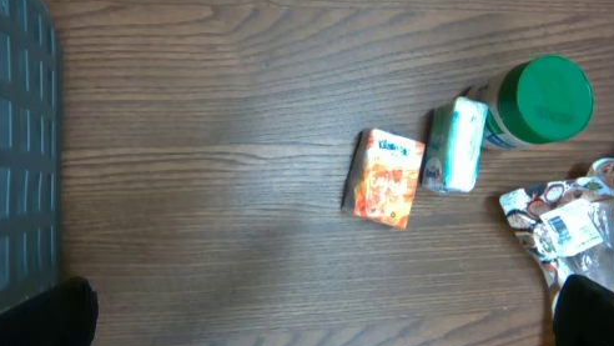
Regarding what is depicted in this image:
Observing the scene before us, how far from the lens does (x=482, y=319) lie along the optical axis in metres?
0.373

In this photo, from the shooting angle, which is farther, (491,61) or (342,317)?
(491,61)

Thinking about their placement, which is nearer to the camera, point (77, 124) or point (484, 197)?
point (77, 124)

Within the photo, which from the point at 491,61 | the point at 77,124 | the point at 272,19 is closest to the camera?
the point at 77,124

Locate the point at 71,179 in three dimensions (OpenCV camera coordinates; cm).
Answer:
(-19.0, 0.5, 32.8)

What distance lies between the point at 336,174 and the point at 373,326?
0.451ft

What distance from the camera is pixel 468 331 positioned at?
0.371m

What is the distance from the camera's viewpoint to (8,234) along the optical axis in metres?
0.216

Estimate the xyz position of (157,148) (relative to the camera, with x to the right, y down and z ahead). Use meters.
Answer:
(-0.124, -0.021, 0.338)

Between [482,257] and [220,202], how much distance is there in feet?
0.798

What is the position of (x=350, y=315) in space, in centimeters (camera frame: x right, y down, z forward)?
(3.8, 12.4, 35.7)

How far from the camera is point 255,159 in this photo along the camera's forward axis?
34.9 centimetres

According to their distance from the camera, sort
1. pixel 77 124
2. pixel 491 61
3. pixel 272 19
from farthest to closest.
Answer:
pixel 491 61, pixel 272 19, pixel 77 124

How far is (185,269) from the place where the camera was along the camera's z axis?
1.111 feet

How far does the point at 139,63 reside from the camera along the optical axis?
0.338m

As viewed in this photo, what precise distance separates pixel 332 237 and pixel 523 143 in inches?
6.87

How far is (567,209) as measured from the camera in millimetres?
344

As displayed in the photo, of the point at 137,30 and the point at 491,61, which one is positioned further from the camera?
the point at 491,61

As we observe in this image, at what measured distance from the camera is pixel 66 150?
32.8 centimetres

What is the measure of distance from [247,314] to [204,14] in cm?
25.9

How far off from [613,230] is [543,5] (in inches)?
8.84

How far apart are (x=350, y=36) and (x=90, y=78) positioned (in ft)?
0.739

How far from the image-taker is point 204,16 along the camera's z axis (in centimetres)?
34.7
